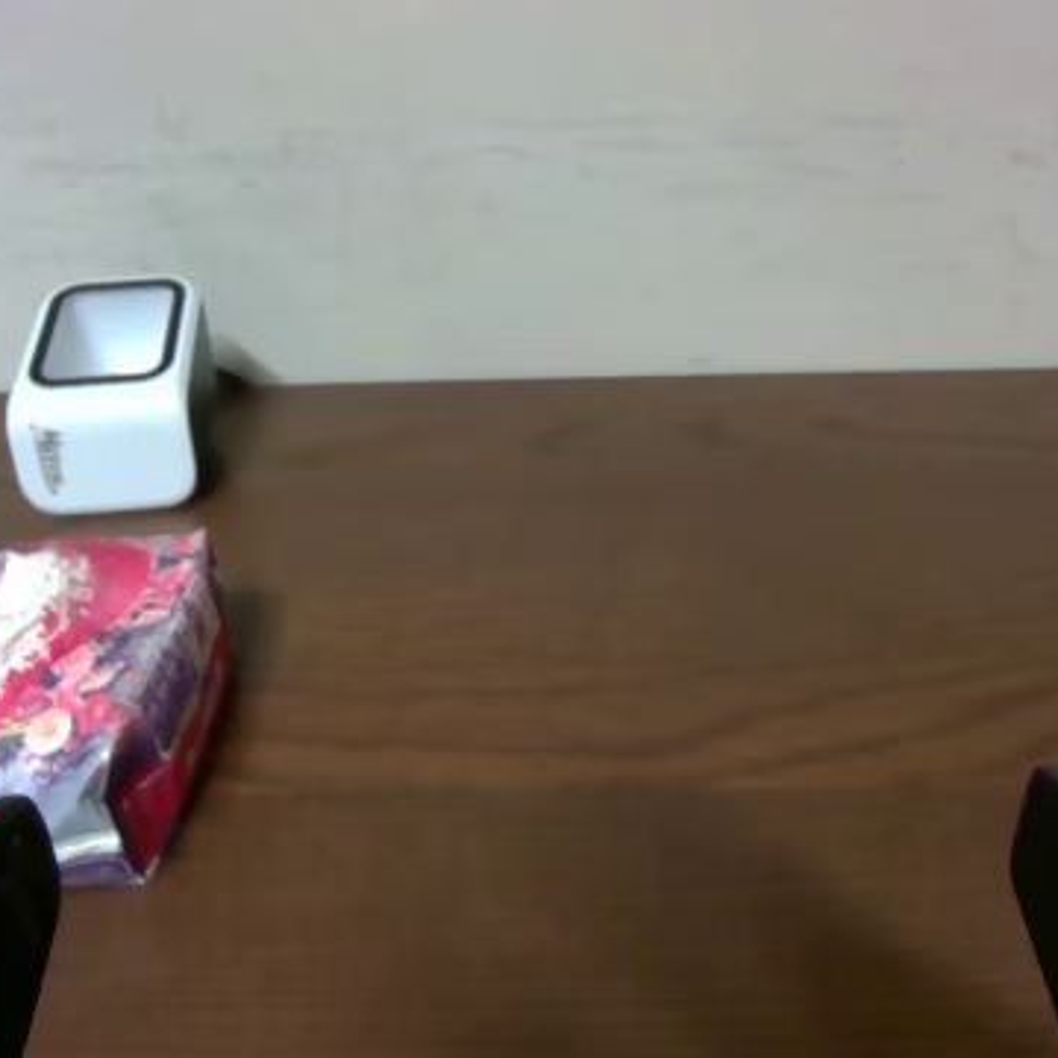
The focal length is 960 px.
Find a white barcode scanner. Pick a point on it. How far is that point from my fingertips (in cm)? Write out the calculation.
Where the fingertips would meet: at (512, 875), depth: about 9.5 cm
White barcode scanner: at (101, 445), depth: about 46.3 cm
Forward = object depth - fingertip depth = 46.3 - 9.5 = 36.8 cm
Right of the fingertips: about -20.1 cm
Down from the fingertips: about -7.4 cm
Distance = sqrt(forward^2 + right^2 + down^2) = sqrt(36.8^2 + (-20.1)^2 + (-7.4)^2) = 42.6 cm
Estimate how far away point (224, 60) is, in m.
0.517
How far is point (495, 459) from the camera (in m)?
0.514
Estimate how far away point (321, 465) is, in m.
0.518
